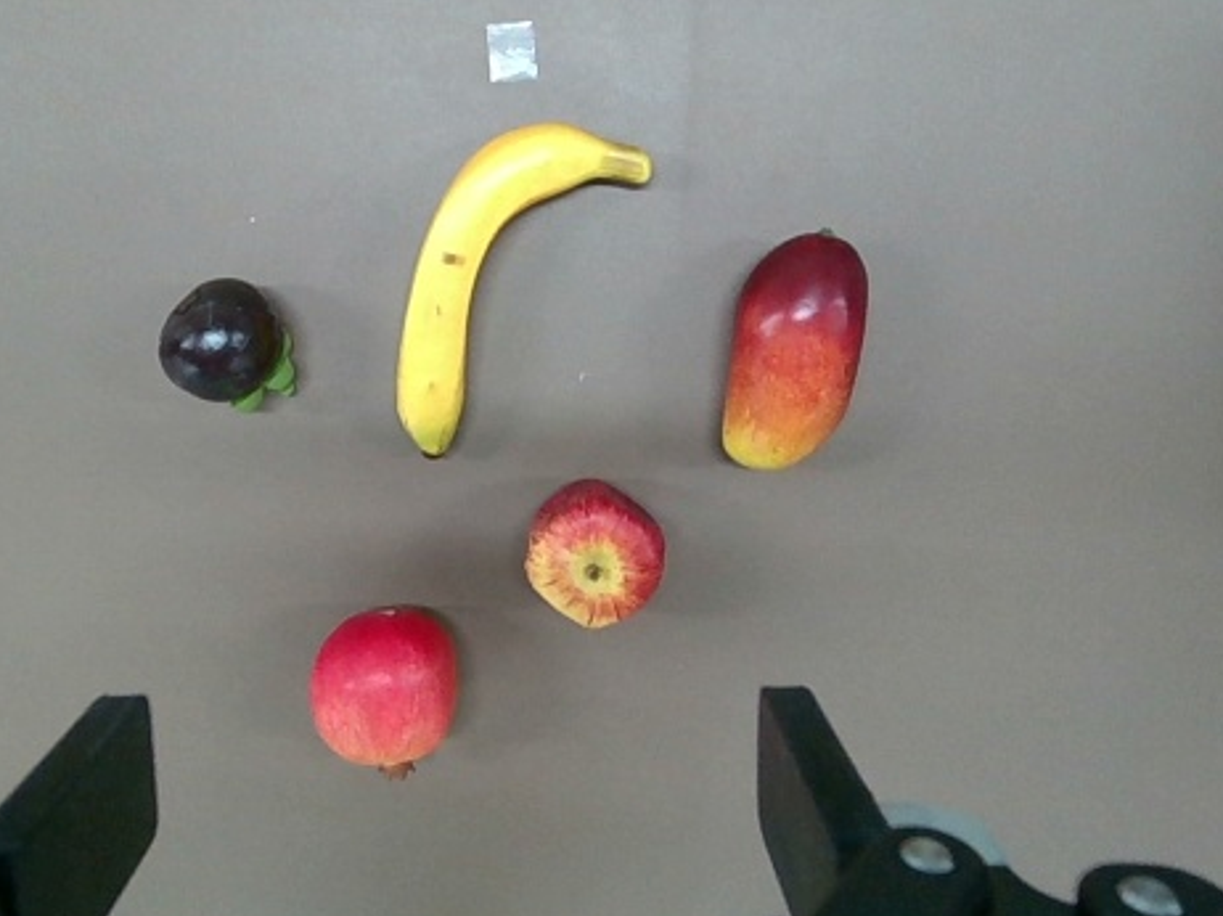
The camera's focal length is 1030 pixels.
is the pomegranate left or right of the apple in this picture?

Left

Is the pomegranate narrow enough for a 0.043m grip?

No

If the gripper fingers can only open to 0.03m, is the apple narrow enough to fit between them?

No

